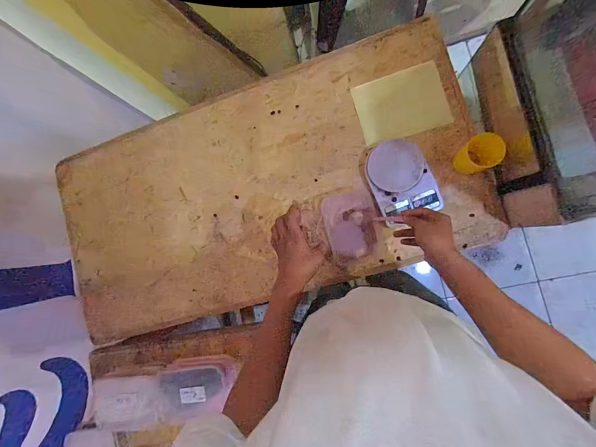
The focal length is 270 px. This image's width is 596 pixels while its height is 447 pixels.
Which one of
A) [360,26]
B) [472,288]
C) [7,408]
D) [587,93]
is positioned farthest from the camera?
[360,26]

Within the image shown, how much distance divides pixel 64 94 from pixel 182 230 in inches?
44.34

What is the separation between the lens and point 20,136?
1.153 meters

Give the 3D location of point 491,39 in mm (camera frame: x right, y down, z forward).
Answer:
(405, -385, 558)

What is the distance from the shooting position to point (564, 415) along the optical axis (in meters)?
0.187

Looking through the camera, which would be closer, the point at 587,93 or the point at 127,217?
the point at 587,93

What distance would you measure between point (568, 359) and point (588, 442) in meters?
0.218

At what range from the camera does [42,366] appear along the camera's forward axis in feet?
2.261

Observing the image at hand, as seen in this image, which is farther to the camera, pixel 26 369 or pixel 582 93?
pixel 26 369

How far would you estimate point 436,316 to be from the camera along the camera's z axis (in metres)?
0.358

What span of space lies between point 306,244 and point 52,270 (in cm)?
77.3

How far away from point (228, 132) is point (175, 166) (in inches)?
7.16

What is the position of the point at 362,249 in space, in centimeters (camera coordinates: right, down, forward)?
(16.2, 6.4, 66.5)

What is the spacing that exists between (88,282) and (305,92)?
2.828 feet

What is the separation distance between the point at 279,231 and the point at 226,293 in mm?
330

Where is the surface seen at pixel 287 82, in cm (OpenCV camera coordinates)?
(-2.8, -39.1, 74.2)

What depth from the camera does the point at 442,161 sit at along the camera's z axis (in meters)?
0.628

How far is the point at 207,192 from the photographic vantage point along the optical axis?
753 mm

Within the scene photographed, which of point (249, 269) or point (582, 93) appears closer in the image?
point (582, 93)

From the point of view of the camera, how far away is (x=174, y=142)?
2.564 ft

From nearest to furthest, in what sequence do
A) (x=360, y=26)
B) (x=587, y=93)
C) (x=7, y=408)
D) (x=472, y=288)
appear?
(x=472, y=288) < (x=587, y=93) < (x=7, y=408) < (x=360, y=26)

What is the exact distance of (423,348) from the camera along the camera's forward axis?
10.55 inches

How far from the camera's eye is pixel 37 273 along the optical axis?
716 millimetres
